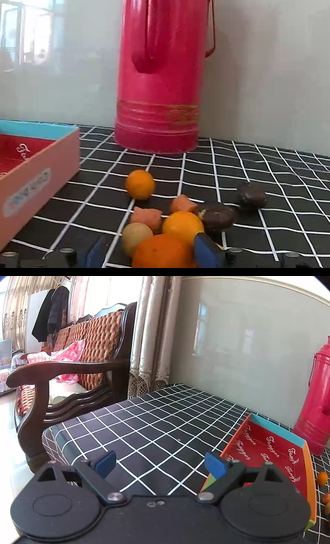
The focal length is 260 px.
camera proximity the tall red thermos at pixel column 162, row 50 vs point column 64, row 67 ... the tall red thermos at pixel column 162, row 50
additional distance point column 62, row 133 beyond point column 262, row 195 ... 4.6 cm
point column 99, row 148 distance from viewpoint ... 40.4 cm
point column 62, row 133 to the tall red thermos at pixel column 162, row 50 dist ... 18.0 cm
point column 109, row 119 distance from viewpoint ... 55.1 cm
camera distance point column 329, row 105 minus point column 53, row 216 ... 28.0 cm
